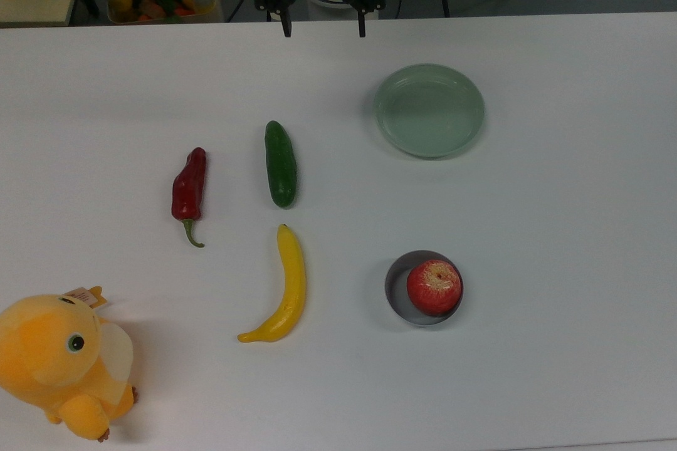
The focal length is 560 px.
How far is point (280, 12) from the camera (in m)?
0.658
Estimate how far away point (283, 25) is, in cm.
67.7
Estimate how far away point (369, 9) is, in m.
0.659
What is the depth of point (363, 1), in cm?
65.4
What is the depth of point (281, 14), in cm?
66.4
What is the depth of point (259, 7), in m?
0.649
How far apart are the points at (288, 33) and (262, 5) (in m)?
0.051
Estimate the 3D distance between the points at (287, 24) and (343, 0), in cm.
8.8
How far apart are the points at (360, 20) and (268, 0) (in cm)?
10.9
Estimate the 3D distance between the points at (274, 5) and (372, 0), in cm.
11.4
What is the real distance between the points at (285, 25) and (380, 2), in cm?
12.1
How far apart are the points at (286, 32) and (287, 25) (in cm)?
0.8
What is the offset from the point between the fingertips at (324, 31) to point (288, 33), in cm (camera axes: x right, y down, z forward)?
-4.4, 0.6, -1.0
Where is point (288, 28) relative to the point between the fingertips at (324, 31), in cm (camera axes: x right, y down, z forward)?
-4.3, 0.1, -1.4
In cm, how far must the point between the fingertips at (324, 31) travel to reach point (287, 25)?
4.6
